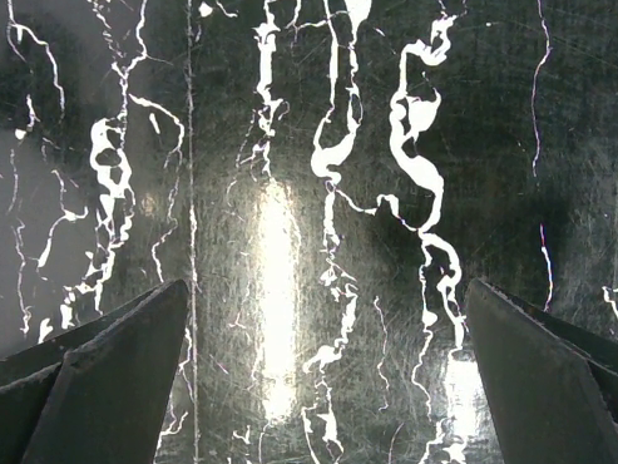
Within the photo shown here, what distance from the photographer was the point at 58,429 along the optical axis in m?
0.081

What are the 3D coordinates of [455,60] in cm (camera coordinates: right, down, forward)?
(6.7, -7.9, 22.1)

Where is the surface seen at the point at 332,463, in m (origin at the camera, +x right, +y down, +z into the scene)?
(0.013, 0.123, 0.260)

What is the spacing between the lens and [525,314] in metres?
0.110

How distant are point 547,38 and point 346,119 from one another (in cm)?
9.6

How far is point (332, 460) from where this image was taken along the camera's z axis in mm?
260

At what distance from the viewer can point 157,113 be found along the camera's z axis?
268mm

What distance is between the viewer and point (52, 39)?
282mm

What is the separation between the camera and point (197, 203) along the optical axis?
0.267m

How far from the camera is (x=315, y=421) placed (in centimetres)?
26.1

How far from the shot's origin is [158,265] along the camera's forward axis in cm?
27.8

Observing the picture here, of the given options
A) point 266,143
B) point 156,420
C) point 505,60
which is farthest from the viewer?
point 266,143

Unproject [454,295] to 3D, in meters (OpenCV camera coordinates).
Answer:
(0.070, 0.030, 0.233)

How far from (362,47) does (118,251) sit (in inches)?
6.88

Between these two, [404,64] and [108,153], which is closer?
[404,64]

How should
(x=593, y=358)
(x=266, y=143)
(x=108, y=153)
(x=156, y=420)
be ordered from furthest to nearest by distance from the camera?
1. (x=108, y=153)
2. (x=266, y=143)
3. (x=156, y=420)
4. (x=593, y=358)

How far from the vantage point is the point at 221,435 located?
0.913 feet

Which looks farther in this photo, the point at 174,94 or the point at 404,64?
the point at 174,94

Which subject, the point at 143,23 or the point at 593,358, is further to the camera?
the point at 143,23

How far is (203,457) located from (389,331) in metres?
0.134

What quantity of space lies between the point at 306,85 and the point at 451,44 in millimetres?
71

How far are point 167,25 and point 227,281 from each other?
0.456 feet

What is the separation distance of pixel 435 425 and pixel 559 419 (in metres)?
0.167
